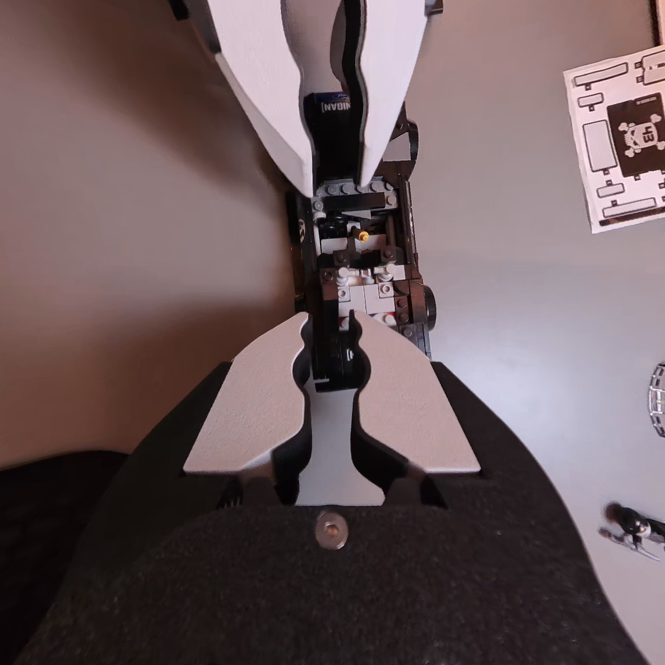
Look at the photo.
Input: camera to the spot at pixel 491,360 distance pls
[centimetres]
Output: Roughly 18.1 cm from the viewpoint.
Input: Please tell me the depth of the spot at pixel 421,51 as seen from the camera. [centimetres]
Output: Looks like 18.1 cm.
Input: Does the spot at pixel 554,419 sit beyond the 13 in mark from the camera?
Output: nope
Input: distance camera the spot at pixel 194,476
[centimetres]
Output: Around 6.2 cm.
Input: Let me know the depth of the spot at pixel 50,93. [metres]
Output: Close to 0.170 m.
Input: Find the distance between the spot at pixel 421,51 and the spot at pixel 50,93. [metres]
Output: It's about 0.230 m.
